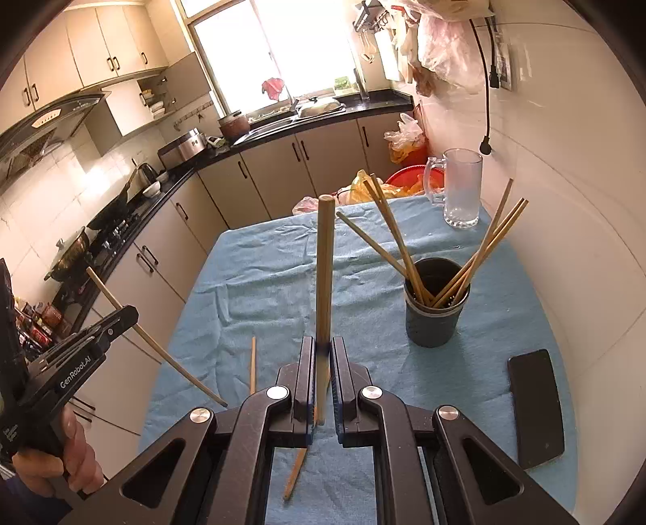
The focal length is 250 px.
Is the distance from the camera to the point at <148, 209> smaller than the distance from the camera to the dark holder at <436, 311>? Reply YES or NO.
NO
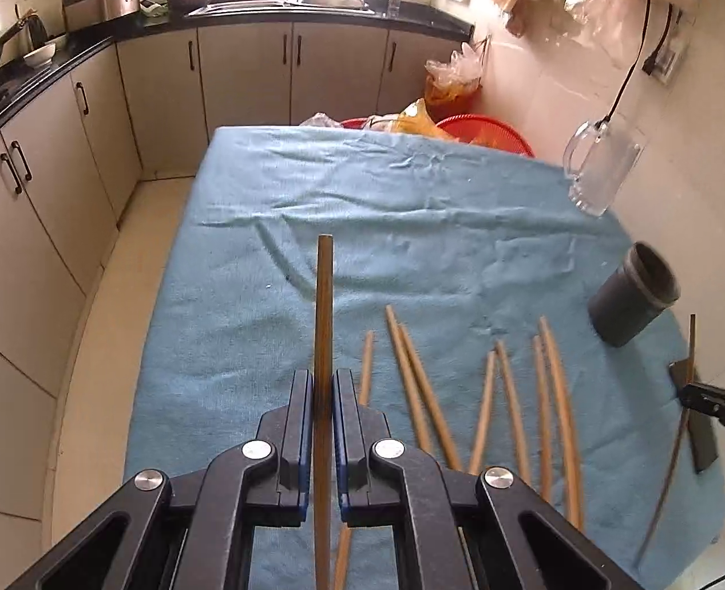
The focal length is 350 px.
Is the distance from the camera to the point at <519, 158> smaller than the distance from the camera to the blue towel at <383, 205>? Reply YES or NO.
NO
